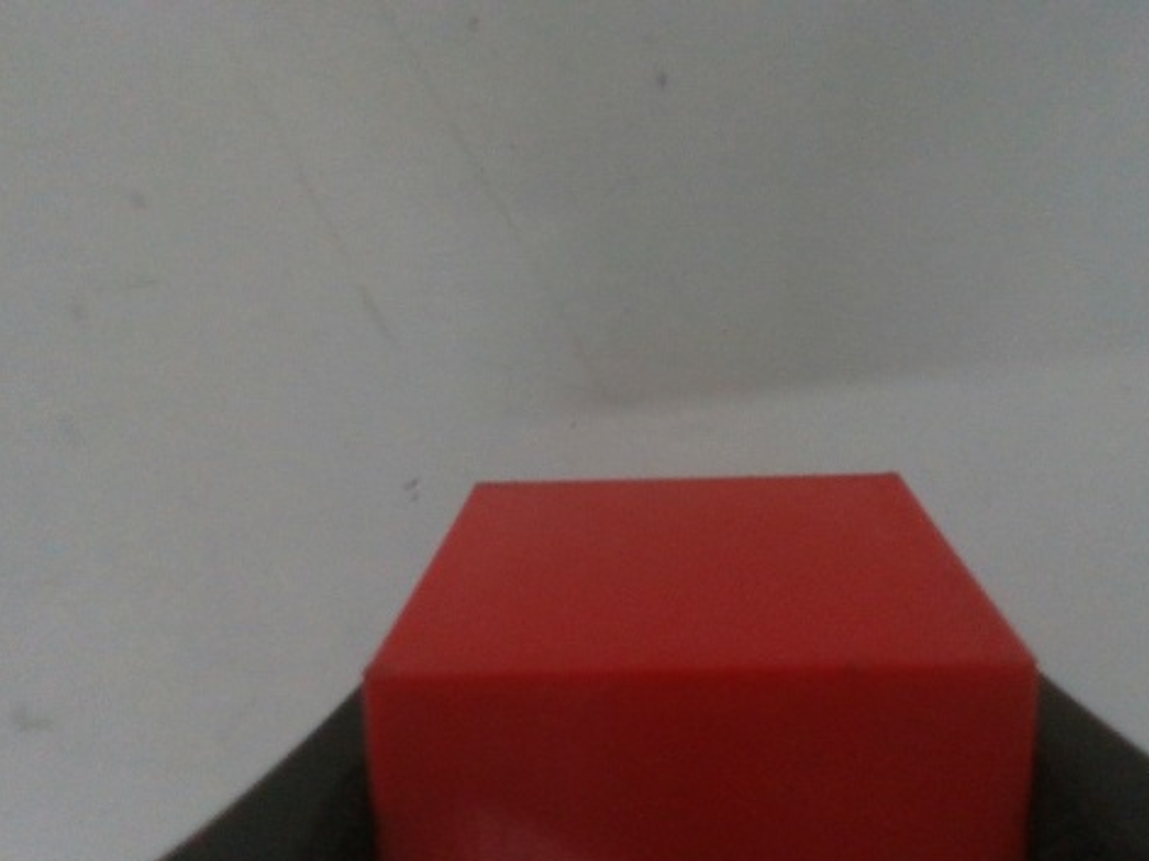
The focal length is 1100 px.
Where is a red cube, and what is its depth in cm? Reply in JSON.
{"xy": [696, 659], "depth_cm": 9.2}
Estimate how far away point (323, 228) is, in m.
0.17
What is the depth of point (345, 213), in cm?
17.0
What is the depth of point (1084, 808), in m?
0.08
